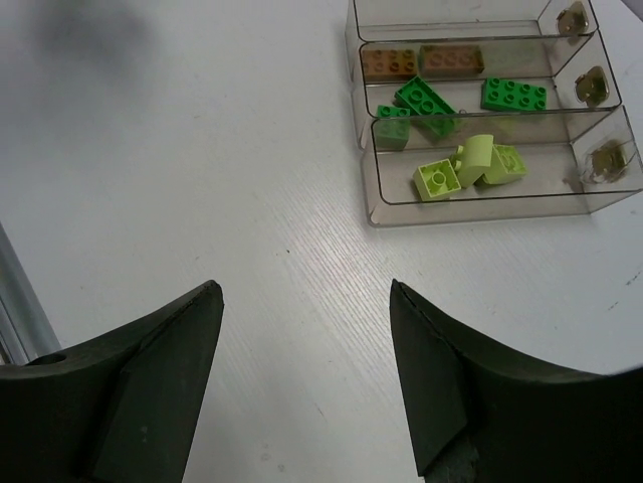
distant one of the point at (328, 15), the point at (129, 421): The point at (328, 15)
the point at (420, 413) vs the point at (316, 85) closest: The point at (420, 413)
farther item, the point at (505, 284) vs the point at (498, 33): The point at (498, 33)
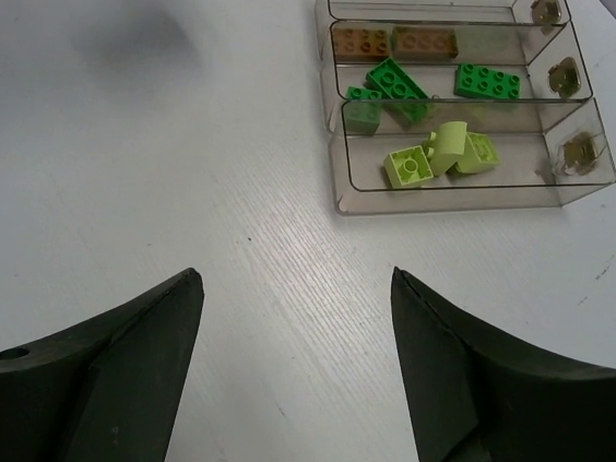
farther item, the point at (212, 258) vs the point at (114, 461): The point at (212, 258)
